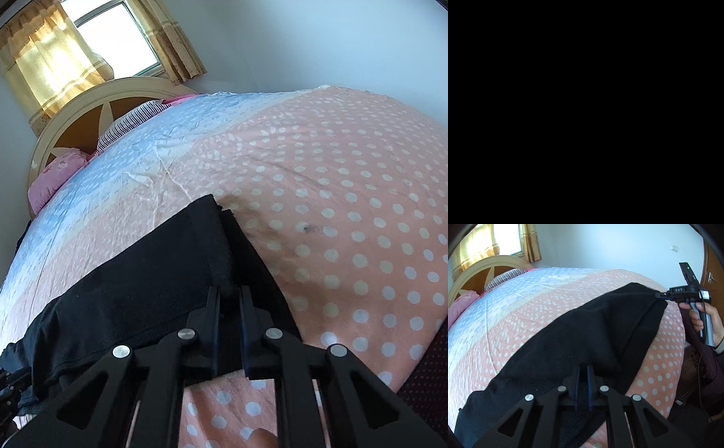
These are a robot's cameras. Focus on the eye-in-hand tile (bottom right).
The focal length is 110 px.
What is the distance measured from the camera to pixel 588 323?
163mm

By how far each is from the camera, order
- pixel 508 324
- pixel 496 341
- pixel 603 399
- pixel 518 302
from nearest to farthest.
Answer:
pixel 603 399 → pixel 496 341 → pixel 508 324 → pixel 518 302

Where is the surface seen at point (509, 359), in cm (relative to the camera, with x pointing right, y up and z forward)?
(-13.6, -3.2, 15.9)

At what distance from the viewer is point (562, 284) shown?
15.80 inches

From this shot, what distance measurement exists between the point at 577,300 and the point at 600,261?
1486 mm

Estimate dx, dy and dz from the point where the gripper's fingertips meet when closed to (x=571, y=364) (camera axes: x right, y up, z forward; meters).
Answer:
(-0.015, 0.006, 0.004)

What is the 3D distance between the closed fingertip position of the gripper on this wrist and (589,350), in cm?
2.8

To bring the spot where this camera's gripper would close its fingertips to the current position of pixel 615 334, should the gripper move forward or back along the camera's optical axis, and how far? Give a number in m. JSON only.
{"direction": "forward", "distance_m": 0.033}

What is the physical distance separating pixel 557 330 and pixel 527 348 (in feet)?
0.20

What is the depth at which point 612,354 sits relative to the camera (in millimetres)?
136

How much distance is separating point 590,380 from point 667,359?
15.6cm

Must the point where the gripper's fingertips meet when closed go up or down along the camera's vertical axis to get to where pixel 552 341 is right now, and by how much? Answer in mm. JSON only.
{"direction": "up", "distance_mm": 34}

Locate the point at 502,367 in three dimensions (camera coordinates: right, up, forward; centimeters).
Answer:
(-14.7, -4.7, 14.9)

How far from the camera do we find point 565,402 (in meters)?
0.07

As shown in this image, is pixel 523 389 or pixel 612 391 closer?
pixel 612 391

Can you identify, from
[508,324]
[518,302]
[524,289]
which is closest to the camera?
[508,324]

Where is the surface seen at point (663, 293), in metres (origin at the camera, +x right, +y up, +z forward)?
(0.234, 0.141, 0.213)

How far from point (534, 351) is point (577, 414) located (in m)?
0.11

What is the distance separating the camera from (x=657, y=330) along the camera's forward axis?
176mm

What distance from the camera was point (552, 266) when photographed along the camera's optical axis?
1.63 meters

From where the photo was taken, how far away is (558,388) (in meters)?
0.08

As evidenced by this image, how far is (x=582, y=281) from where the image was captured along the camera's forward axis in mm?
400

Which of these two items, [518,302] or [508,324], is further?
[518,302]

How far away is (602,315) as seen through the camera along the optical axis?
0.554ft

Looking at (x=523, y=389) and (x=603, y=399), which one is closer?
(x=603, y=399)

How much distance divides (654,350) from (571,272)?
0.66 m

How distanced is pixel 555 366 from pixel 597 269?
70.7 centimetres
